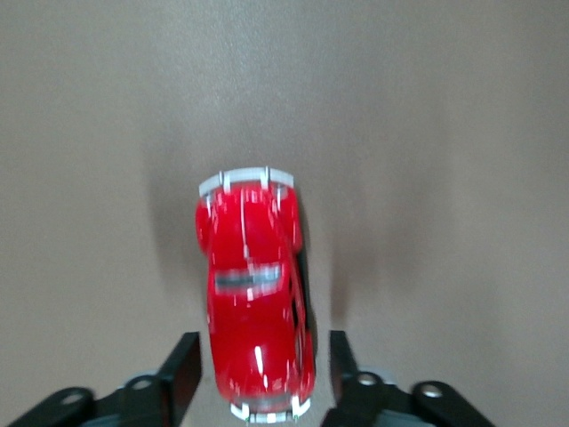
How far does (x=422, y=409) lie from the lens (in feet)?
0.32

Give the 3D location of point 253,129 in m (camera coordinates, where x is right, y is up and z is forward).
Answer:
(-0.016, 0.041, 0.163)

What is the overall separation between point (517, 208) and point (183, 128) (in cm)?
16.3

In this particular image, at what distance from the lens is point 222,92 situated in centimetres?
16.1

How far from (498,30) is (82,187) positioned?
0.21 meters

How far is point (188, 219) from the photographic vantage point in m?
0.17

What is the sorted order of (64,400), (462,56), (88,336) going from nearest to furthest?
(64,400) < (462,56) < (88,336)

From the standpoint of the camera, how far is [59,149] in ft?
0.55

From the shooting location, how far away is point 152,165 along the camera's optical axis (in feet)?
0.55

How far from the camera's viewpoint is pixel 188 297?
0.565ft

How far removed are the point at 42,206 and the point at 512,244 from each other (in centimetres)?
23.1

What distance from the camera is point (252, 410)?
0.488 ft

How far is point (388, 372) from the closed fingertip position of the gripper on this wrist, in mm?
64

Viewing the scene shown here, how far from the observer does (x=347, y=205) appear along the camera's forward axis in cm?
16.5

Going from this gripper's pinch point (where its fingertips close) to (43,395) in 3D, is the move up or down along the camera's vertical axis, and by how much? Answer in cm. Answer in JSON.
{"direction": "down", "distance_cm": 3.2}

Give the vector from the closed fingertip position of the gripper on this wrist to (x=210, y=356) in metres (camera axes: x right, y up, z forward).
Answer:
(-0.029, -0.009, 0.012)

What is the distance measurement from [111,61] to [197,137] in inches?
2.13

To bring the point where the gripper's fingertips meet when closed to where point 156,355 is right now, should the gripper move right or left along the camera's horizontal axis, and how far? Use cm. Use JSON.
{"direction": "left", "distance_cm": 5.7}

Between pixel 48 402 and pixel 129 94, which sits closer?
pixel 48 402

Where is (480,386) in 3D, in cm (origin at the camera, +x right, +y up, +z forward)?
(9.7, -8.5, 17.1)

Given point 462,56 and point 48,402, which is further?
point 462,56

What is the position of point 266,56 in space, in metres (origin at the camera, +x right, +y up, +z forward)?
(-0.010, 0.074, 0.159)

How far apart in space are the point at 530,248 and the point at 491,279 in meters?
0.02

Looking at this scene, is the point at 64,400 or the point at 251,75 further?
the point at 251,75

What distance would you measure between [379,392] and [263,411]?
6.4 centimetres

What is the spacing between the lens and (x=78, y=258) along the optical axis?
17.2 centimetres

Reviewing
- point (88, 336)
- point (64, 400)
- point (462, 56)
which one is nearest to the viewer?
point (64, 400)
